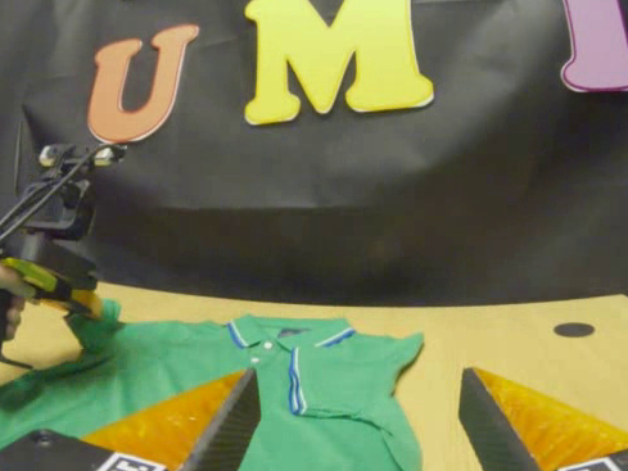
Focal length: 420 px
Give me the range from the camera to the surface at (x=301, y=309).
684 millimeters
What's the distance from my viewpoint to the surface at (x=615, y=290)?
547 millimeters
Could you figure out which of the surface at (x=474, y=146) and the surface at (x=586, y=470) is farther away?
the surface at (x=474, y=146)
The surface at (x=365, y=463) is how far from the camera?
265 millimeters
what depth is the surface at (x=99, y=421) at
304 millimeters
